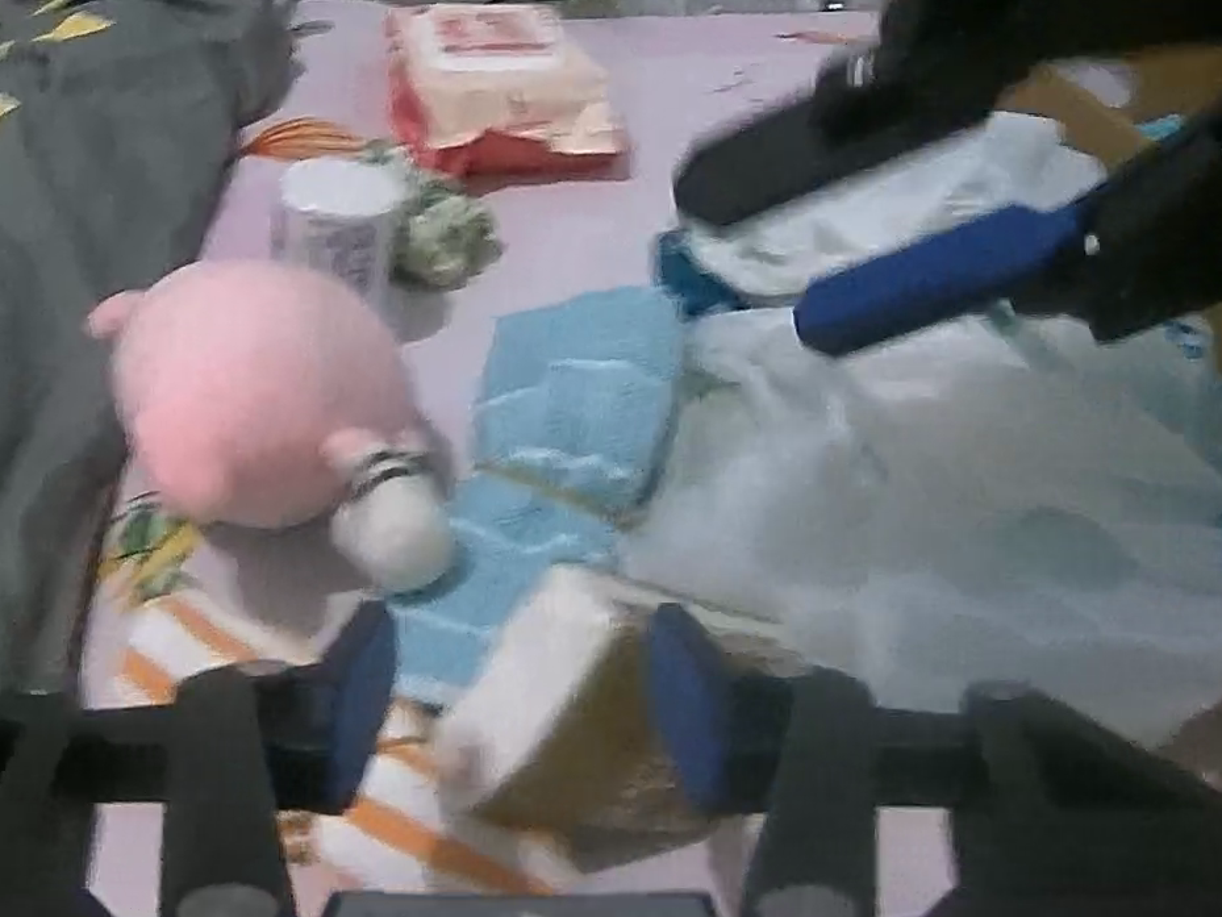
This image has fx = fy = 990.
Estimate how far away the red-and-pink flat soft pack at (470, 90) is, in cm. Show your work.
Actual span ~ 11.3 cm
Opposite edges: (391, 90), (608, 90)
Span in pixels = 608 - 391 = 217 px
Depth = focal length * actual span / span in pixels = 990 * 11.3 / 217 = 51.6 cm
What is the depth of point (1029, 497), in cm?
19.7
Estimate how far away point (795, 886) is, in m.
0.064
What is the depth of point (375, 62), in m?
0.625
